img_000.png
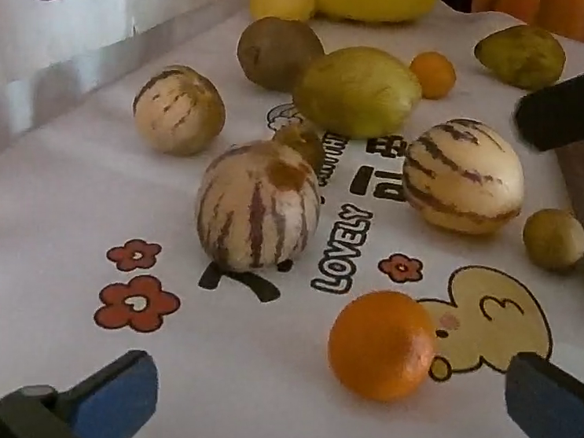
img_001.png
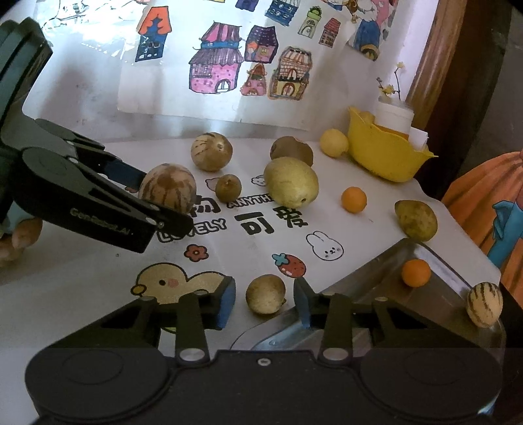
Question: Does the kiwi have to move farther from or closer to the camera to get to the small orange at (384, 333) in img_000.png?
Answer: closer

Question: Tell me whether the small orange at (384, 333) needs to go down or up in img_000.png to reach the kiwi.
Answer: up

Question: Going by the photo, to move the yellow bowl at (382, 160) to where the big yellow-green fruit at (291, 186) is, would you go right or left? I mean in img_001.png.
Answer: left

